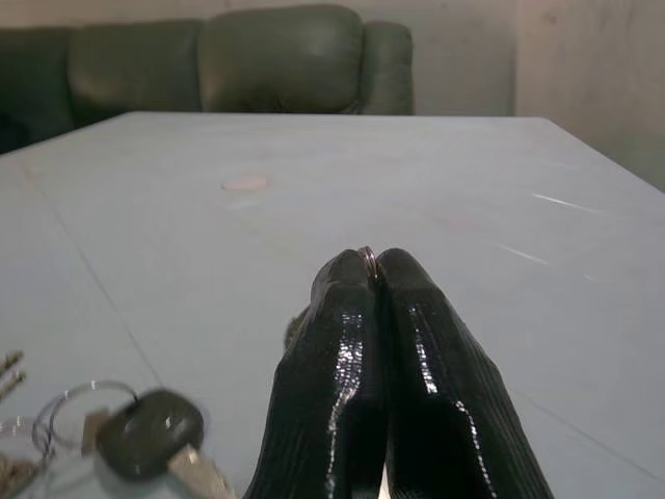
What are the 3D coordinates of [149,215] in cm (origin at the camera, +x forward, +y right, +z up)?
(36.5, -15.9, 2.3)

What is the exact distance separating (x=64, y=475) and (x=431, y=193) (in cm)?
33.4

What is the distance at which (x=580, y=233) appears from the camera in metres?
0.309

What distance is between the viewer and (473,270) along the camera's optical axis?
0.876 feet

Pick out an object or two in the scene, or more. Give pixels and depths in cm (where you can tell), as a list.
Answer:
- black-headed key (150, 423): 15.7 cm
- thin metal ring (366, 254)

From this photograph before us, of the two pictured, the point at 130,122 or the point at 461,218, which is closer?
the point at 461,218

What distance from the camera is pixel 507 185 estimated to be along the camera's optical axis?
0.406 m

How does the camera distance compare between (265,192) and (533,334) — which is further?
(265,192)

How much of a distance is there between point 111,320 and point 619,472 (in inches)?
9.51

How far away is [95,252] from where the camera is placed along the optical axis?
305 mm

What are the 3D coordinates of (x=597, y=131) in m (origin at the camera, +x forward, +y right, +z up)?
(0.853, 0.549, 0.228)

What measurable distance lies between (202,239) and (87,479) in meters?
0.193

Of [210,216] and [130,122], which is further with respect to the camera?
[130,122]

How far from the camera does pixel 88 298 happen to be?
0.823ft

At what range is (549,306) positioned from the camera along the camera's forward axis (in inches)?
9.11

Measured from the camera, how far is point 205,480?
14.2cm

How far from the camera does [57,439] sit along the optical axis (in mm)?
162

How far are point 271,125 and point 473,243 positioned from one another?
1.795 feet
